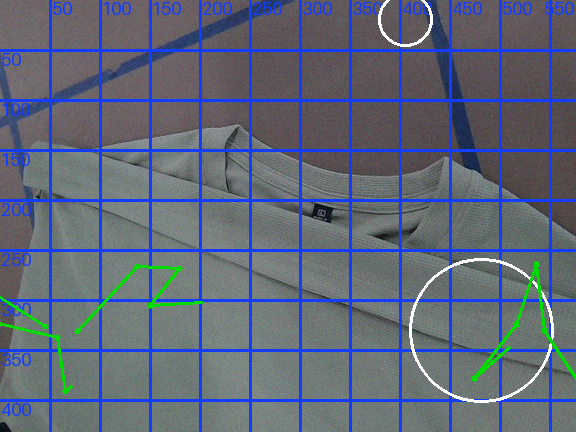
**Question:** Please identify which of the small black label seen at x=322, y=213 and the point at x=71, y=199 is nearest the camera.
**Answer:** small black label seen at x=322, y=213

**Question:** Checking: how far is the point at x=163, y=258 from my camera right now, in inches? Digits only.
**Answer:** 13.8

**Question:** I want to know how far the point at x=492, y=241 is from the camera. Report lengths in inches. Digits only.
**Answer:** 10.8

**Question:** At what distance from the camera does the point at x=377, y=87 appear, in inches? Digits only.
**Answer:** 11.7

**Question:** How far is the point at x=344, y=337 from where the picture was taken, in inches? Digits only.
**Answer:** 11.8

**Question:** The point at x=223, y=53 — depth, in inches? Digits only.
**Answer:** 13.0

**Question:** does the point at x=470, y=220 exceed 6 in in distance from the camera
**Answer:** Yes

